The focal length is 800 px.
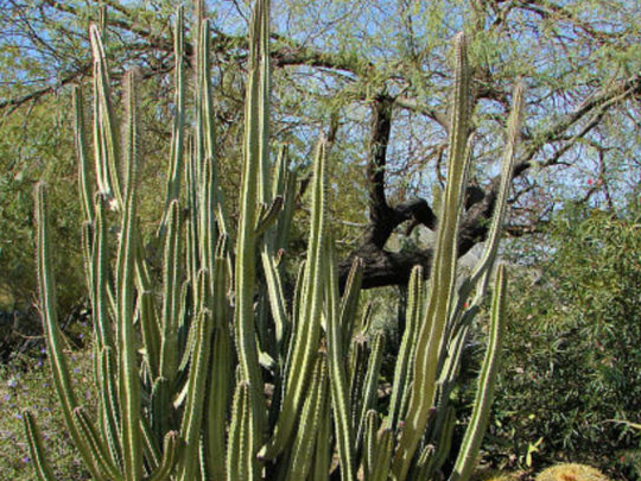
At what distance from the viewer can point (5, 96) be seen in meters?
6.43

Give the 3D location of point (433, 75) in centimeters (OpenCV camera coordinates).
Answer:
(85, -123, 606)

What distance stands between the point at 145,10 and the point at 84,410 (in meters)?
4.10

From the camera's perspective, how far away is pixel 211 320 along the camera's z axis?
9.90 ft

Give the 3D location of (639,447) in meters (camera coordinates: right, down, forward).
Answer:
(1.84, 1.19, 4.68)

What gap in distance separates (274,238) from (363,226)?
130 inches

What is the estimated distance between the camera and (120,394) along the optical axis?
292 cm

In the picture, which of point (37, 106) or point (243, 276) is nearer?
point (243, 276)

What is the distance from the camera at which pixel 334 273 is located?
3.21 m

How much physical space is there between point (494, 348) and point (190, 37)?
181 inches

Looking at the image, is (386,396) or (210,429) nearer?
(210,429)

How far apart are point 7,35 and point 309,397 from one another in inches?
181

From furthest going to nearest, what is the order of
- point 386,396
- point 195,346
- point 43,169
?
point 43,169, point 386,396, point 195,346

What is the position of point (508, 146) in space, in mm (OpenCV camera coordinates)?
(758, -378, 3275)

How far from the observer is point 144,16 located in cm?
628

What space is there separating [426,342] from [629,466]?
8.18 feet

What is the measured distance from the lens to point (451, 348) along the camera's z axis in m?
3.68

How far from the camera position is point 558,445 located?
4.95 metres

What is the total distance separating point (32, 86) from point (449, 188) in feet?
16.3

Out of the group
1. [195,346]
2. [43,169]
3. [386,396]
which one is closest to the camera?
[195,346]

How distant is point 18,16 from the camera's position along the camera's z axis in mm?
6321

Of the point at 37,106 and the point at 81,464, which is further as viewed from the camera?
the point at 37,106

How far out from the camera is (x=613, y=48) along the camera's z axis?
18.2ft
